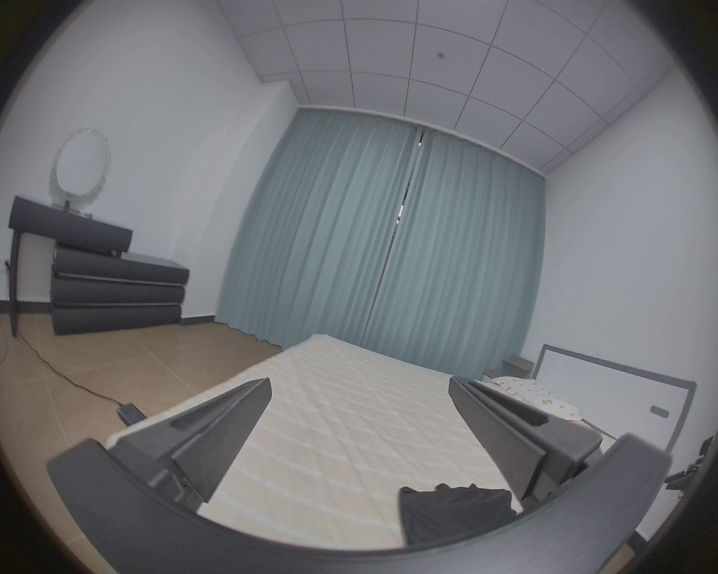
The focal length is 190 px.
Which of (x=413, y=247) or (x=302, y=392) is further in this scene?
(x=413, y=247)

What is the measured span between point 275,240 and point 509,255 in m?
2.419

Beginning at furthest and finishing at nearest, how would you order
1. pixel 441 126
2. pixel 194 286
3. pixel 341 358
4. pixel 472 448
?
1. pixel 441 126
2. pixel 194 286
3. pixel 341 358
4. pixel 472 448

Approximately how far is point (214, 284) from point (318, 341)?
4.633 ft

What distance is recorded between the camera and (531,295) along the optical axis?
64.19 inches

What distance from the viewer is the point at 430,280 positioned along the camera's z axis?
1732 millimetres

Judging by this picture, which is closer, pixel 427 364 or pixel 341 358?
pixel 341 358

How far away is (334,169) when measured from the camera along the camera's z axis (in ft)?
6.094

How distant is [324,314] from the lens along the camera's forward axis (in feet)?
5.879

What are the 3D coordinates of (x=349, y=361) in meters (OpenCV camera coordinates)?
(-0.049, 0.447, 1.112)

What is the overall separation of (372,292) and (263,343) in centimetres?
124.2

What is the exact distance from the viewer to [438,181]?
1753 millimetres

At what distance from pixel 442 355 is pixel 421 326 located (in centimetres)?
36.3

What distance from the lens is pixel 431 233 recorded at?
1742 mm

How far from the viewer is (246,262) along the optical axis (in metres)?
1.892

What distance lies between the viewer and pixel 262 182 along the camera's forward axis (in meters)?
1.913

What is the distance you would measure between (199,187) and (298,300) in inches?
61.22

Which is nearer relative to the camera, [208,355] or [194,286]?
[208,355]

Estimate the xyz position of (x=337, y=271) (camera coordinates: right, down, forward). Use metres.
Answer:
(-0.191, -0.140, 1.799)

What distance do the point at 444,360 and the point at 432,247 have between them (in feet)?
3.532

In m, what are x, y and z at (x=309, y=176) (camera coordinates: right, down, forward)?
(-0.519, -1.182, 1.875)

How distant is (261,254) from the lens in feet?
6.166

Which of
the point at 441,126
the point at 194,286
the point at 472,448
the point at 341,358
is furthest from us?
the point at 441,126
